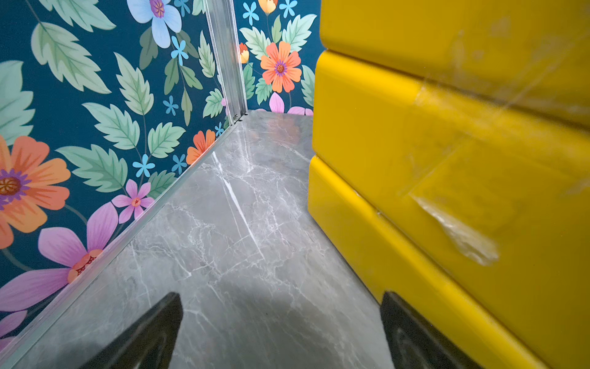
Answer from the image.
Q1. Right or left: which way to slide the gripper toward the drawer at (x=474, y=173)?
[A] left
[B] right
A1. B

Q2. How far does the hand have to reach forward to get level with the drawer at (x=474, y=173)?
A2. 0.9cm.

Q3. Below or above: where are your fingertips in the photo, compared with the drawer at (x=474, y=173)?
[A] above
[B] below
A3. B

